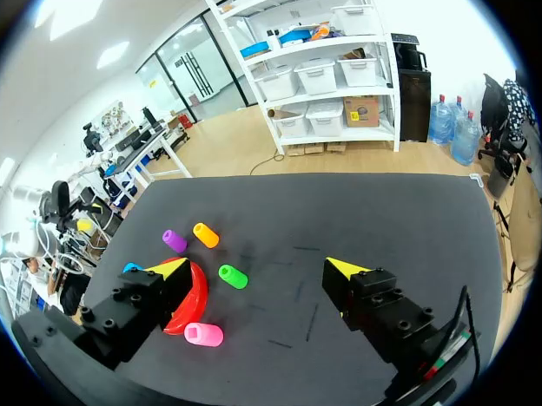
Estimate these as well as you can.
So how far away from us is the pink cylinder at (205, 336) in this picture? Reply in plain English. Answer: 19.9 cm.
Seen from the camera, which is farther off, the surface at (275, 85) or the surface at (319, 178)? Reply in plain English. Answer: That's the surface at (275, 85).
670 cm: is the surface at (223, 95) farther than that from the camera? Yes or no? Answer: No
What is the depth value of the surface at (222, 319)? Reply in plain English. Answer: The camera is 25.4 cm from the surface at (222, 319).
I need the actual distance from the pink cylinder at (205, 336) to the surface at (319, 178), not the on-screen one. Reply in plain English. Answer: Looks like 36.5 cm.
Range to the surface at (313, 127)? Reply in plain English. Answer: 153.1 cm from the camera.
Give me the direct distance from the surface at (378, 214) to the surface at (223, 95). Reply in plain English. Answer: Roughly 384.2 cm.
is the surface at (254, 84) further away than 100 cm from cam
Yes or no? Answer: Yes
